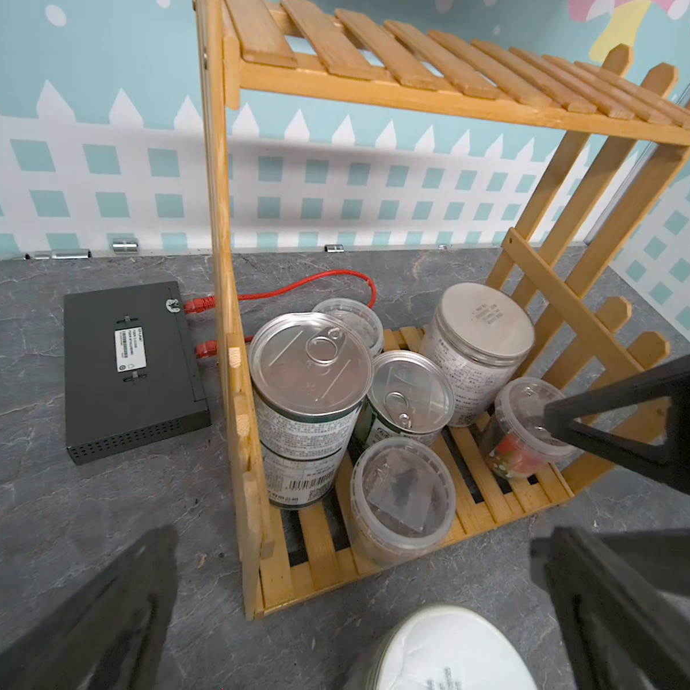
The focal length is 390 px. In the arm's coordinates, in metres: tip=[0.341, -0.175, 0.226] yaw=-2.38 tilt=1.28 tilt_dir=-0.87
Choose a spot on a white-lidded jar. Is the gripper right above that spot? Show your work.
White-lidded jar: at (480, 336)
Spot straight below the gripper: (291, 681)
Offset right in the image ≈ 0.118 m
Offset up in the image ≈ 0.186 m
Image right, in the arm's axes = (cos(yaw), sin(yaw)) = (cos(-2.38), sin(-2.38)) = (-0.724, -0.690)
Image up, in the arm's axes = (-sin(yaw), cos(yaw)) = (0.690, -0.724)
Move = offset right · image right + offset up · image up = 0.118 · (-0.724, -0.690) + 0.186 · (0.690, -0.724) = (0.043, -0.216) m
New position = tip + move = (0.341, -0.175) + (0.043, -0.216) = (0.384, -0.391) m
Distance to move = √(0.043² + (-0.216)²) = 0.220 m
Lined up (within 0.02 m)? 0.220 ≥ 0.02, so no
